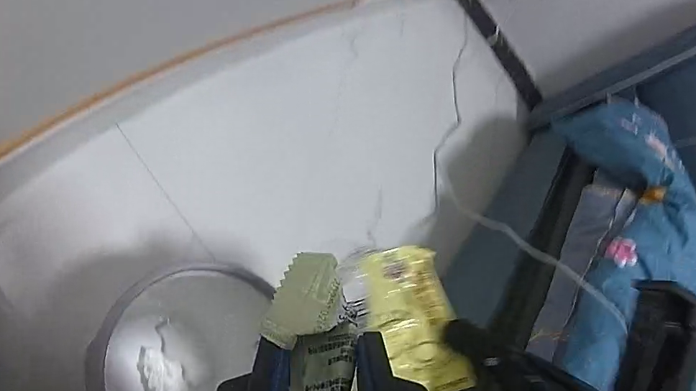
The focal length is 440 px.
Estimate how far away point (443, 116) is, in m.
1.031
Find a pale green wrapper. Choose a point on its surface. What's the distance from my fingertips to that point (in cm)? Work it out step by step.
Where the fingertips would meet: pixel (317, 352), depth ≈ 13.1 cm
Pale green wrapper: pixel (313, 323), depth ≈ 11.3 cm
Forward = object depth − fingertip depth = 11.3 − 13.1 = -1.8 cm
Right of the fingertips ≈ -0.1 cm
Down from the fingertips ≈ -1.2 cm
Total distance = √(forward² + right² + down²) = √((-1.8)² + (-0.1)² + (-1.2)²) = 2.2 cm
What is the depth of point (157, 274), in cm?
33.7
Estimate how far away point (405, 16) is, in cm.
107.6
